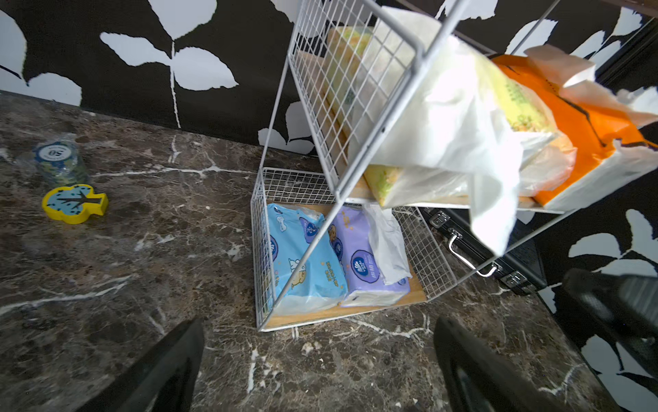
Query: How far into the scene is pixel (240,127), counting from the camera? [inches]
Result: 20.0 in
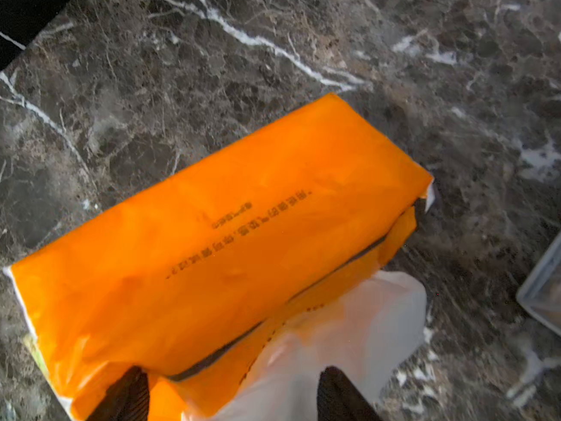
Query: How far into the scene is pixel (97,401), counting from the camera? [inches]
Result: 3.2 in
